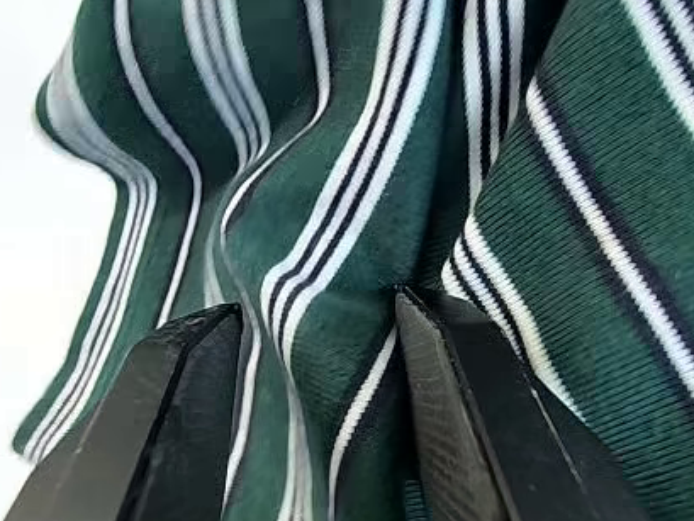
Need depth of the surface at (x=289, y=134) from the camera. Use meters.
0.115 meters
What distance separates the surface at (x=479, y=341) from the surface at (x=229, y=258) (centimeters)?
5.9 centimeters
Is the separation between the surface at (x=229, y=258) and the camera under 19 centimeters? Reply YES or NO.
YES
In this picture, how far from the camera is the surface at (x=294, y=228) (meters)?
0.102 meters
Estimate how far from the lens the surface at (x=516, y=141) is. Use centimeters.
9.0 centimeters
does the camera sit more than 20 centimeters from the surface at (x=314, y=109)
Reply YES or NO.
NO
